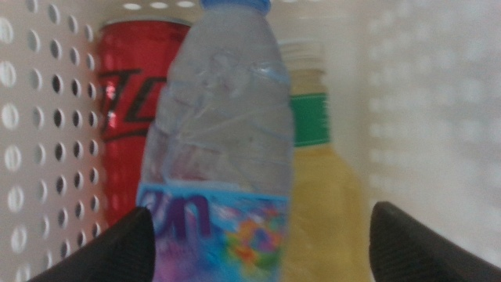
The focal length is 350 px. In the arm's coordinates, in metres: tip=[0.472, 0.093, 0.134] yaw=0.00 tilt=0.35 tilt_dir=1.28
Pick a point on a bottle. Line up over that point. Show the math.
Bottle: at (214, 191)
Spot straight below the gripper: (249, 204)
Offset right in the picture ≈ -0.016 m
Offset up in the picture ≈ 0.007 m
Picture right, in the arm's axes = (cos(yaw), sin(yaw)) = (cos(0.00), sin(0.00)) = (1.000, 0.000)
Picture up, in the arm's axes = (-sin(yaw), cos(yaw)) = (0.000, 1.000)
Move = offset right × picture right + offset up × picture up = -0.016 × (1.000, 0.000) + 0.007 × (0.000, 1.000) = (-0.016, 0.007) m
Target = tip + move = (0.472, 0.093) + (-0.016, 0.007) = (0.456, 0.100) m
Distance to move = √((-0.016)² + 0.007²) = 0.017 m
Lined up to begin with (within 0.02 m)? 0.017 < 0.02, so yes
